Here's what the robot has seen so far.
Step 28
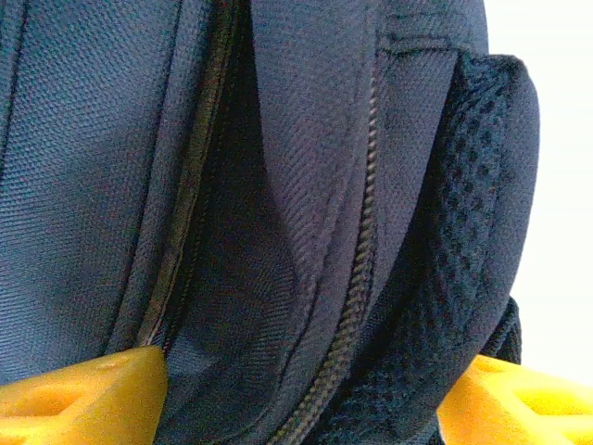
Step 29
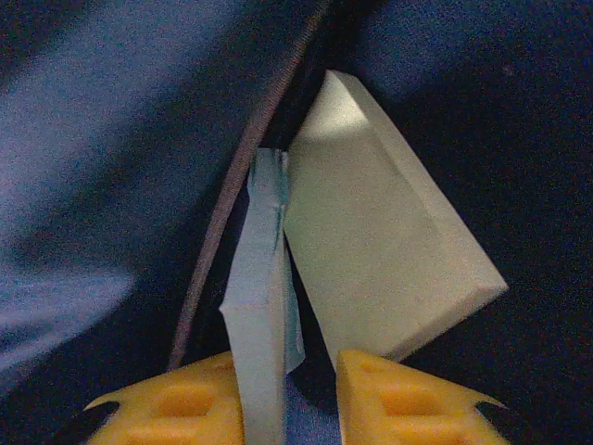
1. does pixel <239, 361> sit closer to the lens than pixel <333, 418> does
Yep
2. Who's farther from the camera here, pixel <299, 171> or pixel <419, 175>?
pixel <299, 171>
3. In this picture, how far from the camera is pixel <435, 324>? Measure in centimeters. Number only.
7.7
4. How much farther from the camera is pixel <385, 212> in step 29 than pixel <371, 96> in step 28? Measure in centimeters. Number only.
2.3
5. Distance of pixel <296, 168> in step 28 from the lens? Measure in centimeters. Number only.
6.8
